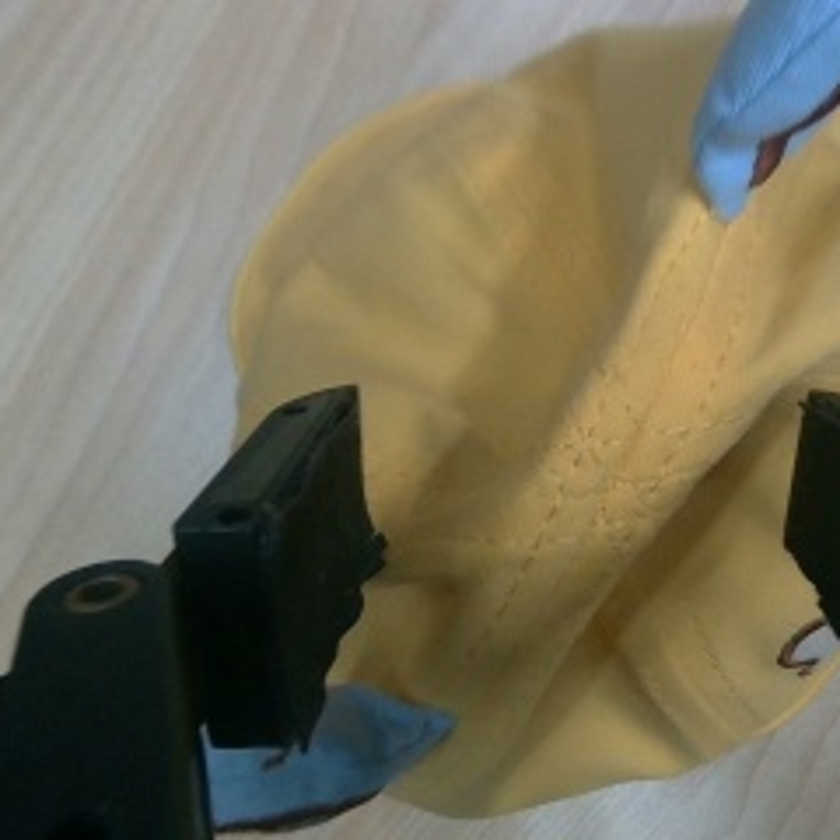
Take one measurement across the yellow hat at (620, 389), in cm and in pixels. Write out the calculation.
Real size ≈ 14.0 cm
Edge pixels: (498, 78), (756, 736)
Size in pixels = √((756 − 498)² + (736 − 78)²) = 707 px
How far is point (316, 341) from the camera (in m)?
0.14
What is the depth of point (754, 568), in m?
0.12
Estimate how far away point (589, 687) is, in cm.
14.1
